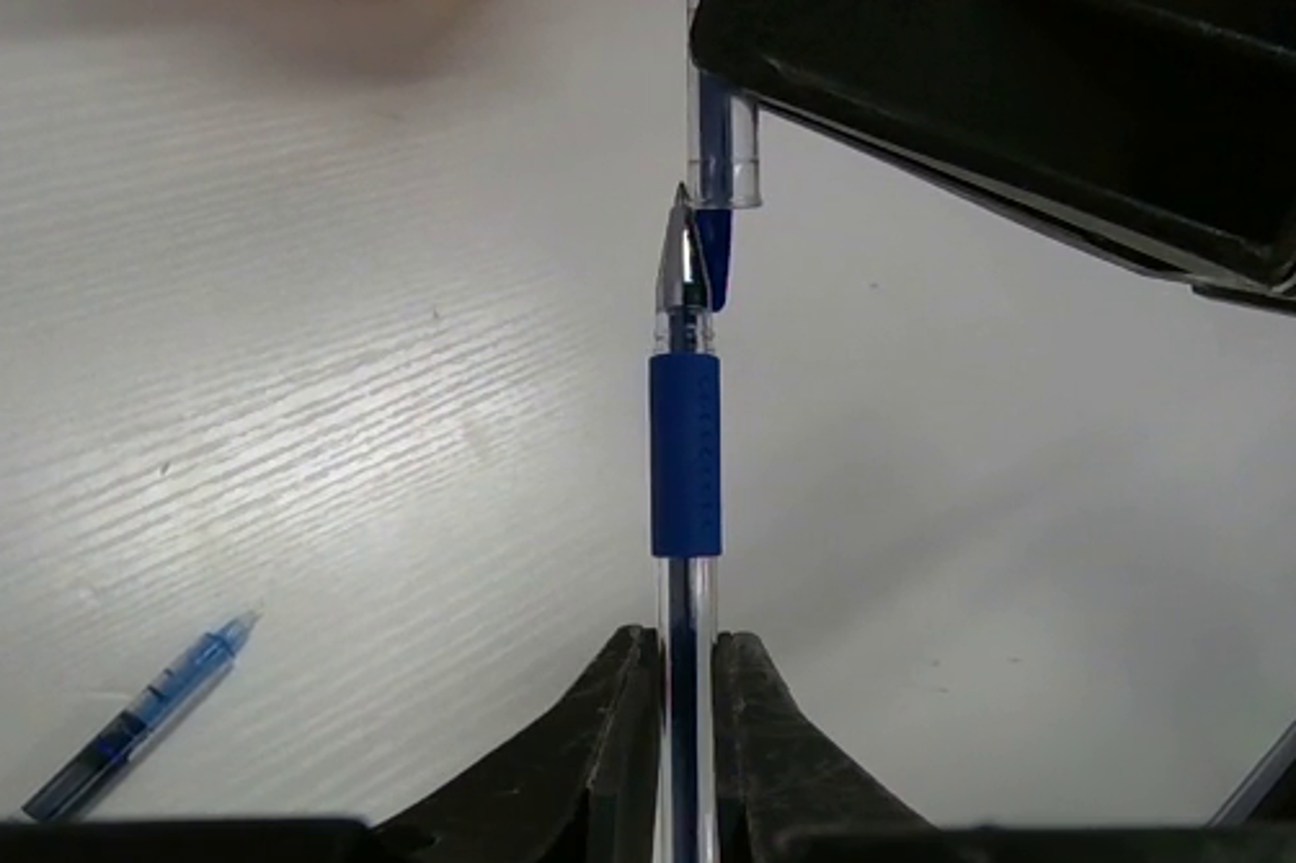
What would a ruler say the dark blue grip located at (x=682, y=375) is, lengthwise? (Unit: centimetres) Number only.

2.8

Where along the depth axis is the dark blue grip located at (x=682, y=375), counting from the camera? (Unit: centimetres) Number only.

14.2

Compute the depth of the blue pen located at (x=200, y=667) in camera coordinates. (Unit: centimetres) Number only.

23.7

